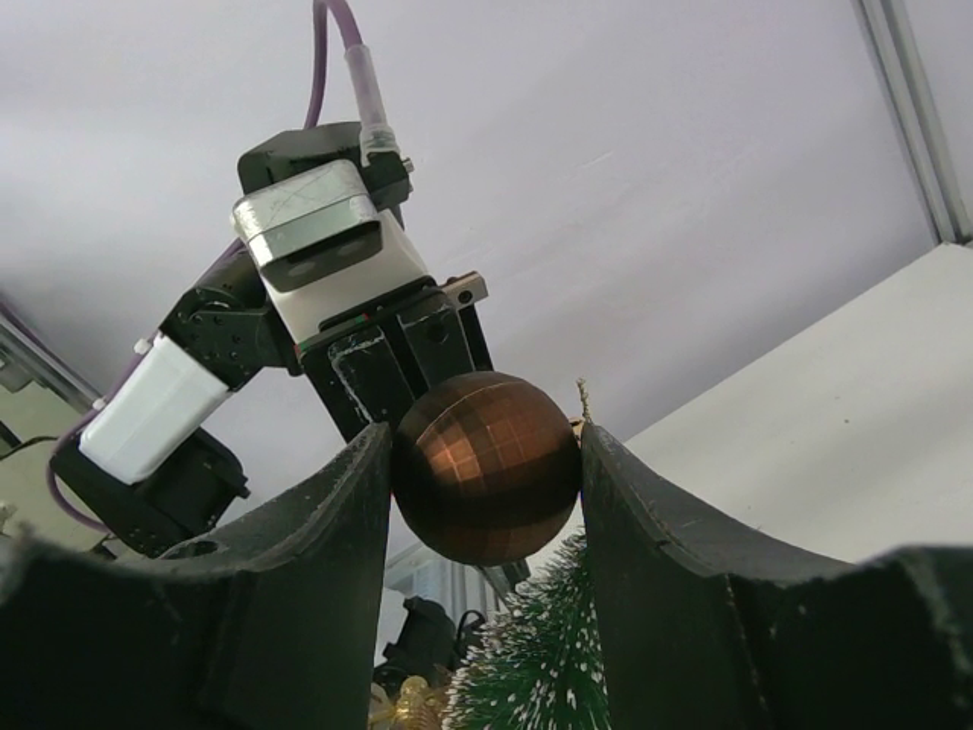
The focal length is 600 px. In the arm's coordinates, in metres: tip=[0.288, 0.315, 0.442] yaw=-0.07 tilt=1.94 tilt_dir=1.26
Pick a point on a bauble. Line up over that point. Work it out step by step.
Bauble: at (487, 488)
Going straight down, the gripper lands at: (488, 436)
Gap right in the picture ≈ -0.001 m
Gap up in the picture ≈ -0.020 m
Picture right, in the arm's axes = (cos(yaw), sin(yaw)) = (cos(-0.07), sin(-0.07)) = (0.998, -0.070)
Picture up, in the arm's axes = (-sin(yaw), cos(yaw)) = (0.070, 0.998)
Move = gap right · picture right + gap up · picture up = -0.001 · (0.998, -0.070) + (-0.020) · (0.070, 0.998) = (-0.002, -0.020) m
Target = tip + move = (0.288, 0.315) + (-0.002, -0.020) = (0.286, 0.295) m
Length of the move = √((-0.002)² + (-0.020)²) = 0.02010 m
Already lined up (within 0.02 m)? 0.02010 ≥ 0.02, so no
